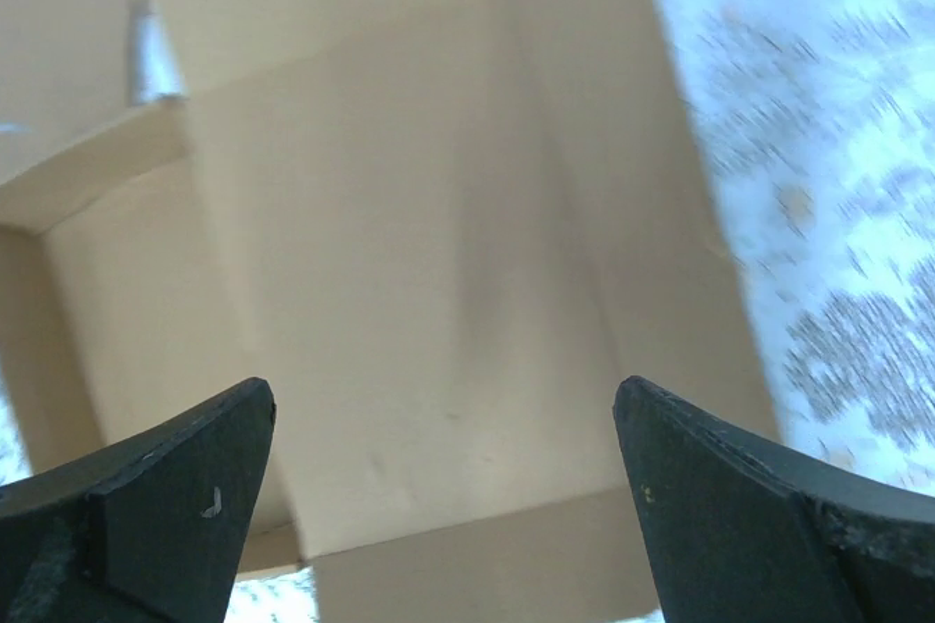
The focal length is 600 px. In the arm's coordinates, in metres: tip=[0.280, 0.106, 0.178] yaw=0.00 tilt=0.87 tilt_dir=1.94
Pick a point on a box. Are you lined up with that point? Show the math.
Box: pixel (398, 228)
Where the gripper would land if lowered vertically: (579, 325)
Gap right in the image ≈ -0.086 m
Gap up in the image ≈ 0.049 m
Image right, in the arm's axes = (cos(yaw), sin(yaw)) = (cos(0.00), sin(0.00)) = (1.000, 0.000)
Image up, in the arm's axes = (-sin(yaw), cos(yaw)) = (0.000, 1.000)
Move = gap right × image right + gap up × image up = -0.086 × (1.000, 0.000) + 0.049 × (0.000, 1.000) = (-0.086, 0.049) m
New position = tip + move = (0.280, 0.106) + (-0.086, 0.049) = (0.194, 0.155) m
Distance to move = √((-0.086)² + 0.049²) = 0.099 m
Lined up (within 0.02 m)? 0.099 ≥ 0.02, so no
